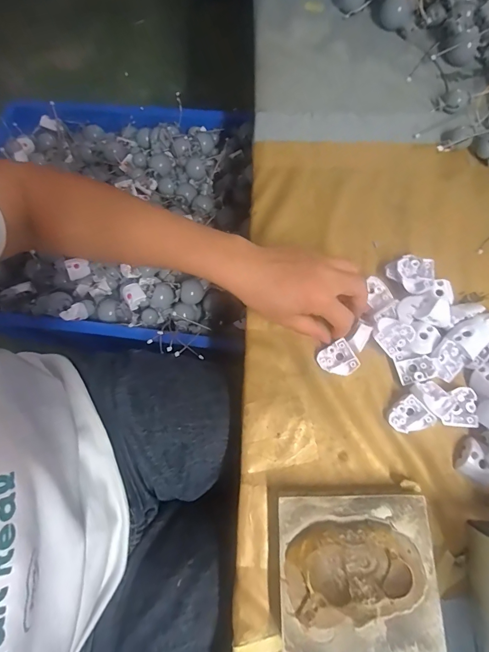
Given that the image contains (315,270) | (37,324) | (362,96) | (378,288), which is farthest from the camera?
(37,324)

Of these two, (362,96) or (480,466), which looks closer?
(480,466)

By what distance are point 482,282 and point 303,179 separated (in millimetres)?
214

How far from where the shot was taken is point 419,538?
0.289 m

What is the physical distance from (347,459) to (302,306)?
14.0 centimetres

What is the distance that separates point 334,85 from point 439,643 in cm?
53.3

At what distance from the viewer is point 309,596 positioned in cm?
28.8

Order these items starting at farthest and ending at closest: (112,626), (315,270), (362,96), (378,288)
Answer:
(362,96), (112,626), (378,288), (315,270)

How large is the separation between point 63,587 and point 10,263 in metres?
0.468

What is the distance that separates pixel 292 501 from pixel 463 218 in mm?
323

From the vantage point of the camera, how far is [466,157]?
1.252 feet

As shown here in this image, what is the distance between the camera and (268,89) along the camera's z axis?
42.9 cm

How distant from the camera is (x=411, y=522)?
0.960ft

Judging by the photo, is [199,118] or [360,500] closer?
[360,500]

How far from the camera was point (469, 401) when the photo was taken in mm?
318

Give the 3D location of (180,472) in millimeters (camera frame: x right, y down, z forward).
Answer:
(-65, 150, 404)

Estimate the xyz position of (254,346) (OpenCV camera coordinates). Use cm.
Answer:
(1.0, 1.9, 35.8)

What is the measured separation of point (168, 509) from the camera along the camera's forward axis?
43.6 cm

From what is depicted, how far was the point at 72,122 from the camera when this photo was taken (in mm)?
669

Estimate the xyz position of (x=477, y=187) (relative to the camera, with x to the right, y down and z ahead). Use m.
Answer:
(0.254, -0.151, 0.375)

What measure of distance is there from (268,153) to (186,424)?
12.16 inches

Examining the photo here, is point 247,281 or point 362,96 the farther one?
point 362,96

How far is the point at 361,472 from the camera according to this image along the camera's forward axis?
32.5cm
